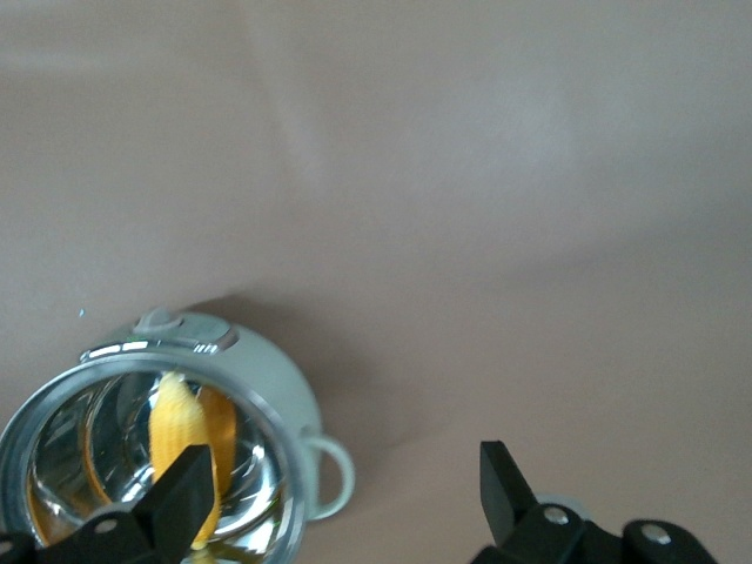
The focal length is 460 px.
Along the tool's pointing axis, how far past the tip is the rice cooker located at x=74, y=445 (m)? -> 0.206 metres.
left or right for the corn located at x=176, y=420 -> Left.
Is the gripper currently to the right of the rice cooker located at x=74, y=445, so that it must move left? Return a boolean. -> True
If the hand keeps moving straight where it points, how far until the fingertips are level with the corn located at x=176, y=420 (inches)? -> 6.8 inches.
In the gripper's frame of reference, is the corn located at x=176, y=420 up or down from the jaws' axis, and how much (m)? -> 0.063 metres down.
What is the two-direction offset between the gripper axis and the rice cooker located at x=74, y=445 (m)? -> 0.243 metres to the left, then 0.101 metres down.
